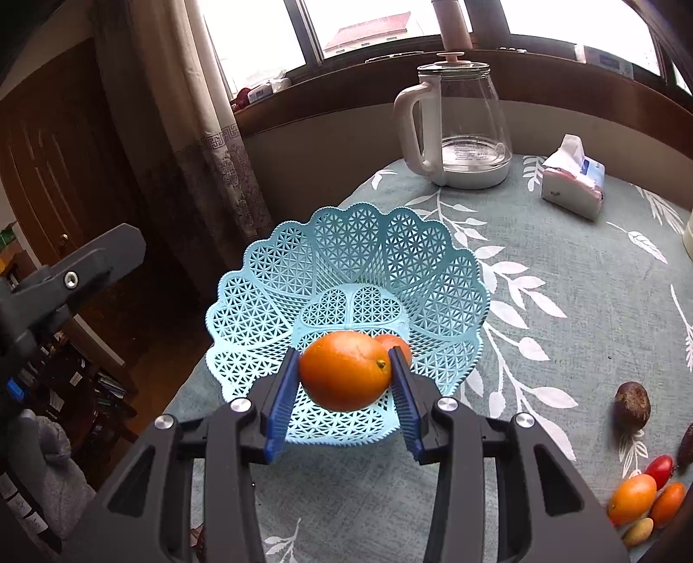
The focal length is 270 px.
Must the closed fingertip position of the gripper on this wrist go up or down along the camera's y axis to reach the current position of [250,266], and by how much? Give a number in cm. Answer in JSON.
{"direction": "up", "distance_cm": 5.6}

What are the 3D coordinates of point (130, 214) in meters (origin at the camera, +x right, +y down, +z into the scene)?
(-1.222, -0.407, 1.114)

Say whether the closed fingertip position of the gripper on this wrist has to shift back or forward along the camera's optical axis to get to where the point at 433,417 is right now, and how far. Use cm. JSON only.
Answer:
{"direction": "back", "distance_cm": 5.8}

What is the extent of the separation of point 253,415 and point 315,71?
2.971ft

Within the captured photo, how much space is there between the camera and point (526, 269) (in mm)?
220

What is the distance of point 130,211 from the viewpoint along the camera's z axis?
3.641 feet

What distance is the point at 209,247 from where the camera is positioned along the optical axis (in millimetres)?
1271

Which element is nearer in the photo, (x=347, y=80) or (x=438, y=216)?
(x=438, y=216)

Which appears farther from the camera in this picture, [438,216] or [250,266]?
[438,216]

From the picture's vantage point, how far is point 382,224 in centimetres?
25.3

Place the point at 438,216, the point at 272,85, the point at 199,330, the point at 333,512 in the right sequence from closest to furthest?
the point at 333,512 → the point at 438,216 → the point at 272,85 → the point at 199,330

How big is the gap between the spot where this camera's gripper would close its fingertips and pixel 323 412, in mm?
69

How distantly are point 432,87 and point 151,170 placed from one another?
1.310 m

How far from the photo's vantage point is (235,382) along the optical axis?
6.84 inches

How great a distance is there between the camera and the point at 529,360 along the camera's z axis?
16.3 cm

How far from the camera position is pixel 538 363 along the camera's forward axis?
0.159 meters

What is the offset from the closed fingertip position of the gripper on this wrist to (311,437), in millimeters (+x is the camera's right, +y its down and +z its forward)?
(-20, 52, 8)

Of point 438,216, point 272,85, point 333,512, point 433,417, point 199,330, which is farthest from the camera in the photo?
point 199,330

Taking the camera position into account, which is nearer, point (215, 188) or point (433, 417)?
point (433, 417)

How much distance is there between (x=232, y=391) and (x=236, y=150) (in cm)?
85.8

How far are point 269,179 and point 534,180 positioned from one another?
870 mm

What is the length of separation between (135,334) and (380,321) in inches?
74.51

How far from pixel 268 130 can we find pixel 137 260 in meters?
0.866

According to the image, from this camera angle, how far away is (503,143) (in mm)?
300

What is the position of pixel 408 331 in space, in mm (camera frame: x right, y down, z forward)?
(54, 38, 217)

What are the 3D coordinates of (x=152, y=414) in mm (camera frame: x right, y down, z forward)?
(-1059, 707, 1057)

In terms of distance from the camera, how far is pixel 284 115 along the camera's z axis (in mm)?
688
